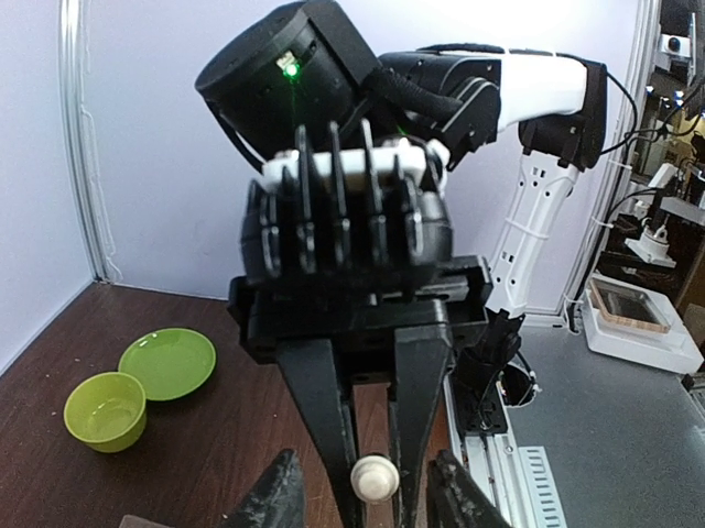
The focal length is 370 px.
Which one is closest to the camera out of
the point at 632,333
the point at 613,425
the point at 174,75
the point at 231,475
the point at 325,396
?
the point at 325,396

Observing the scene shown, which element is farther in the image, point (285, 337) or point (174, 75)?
point (174, 75)

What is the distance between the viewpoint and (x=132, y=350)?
483 mm

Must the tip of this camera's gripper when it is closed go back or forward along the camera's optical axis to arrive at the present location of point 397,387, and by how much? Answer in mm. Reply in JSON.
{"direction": "forward", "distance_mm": 23}

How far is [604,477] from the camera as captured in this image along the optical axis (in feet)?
1.205

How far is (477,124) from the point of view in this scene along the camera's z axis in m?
0.184

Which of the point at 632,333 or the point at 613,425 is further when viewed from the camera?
the point at 632,333

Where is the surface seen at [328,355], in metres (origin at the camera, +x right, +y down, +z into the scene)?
(-0.011, 0.027, 0.121)

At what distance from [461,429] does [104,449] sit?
440 millimetres

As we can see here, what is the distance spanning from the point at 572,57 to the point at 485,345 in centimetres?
34.5

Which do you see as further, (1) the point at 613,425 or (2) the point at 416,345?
(1) the point at 613,425

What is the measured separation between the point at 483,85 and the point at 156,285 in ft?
2.517

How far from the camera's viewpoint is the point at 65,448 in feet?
1.091

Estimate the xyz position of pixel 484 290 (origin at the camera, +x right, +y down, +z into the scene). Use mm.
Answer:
(46, 6, 137)

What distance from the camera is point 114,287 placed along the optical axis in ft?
2.113

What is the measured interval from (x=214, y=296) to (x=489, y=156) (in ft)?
1.951

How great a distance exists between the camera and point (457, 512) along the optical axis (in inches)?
2.45

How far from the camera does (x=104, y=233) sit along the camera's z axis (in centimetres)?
67.1

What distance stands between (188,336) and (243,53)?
1.643ft

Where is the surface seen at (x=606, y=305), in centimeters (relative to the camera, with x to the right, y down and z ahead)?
(50.2, 6.2, 65.3)

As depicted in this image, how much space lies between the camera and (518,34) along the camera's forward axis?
45.7cm

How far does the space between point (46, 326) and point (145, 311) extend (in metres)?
0.211

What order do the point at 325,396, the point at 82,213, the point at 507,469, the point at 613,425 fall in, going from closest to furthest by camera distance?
the point at 325,396 → the point at 507,469 → the point at 613,425 → the point at 82,213

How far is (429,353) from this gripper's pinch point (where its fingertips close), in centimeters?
4.2

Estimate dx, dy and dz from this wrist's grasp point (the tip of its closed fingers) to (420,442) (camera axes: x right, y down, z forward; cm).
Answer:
(1.8, 0.2, 1.9)

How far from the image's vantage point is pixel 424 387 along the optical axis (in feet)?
0.381

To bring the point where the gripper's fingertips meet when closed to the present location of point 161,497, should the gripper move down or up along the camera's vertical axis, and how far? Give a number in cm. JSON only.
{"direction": "down", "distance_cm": 19.2}
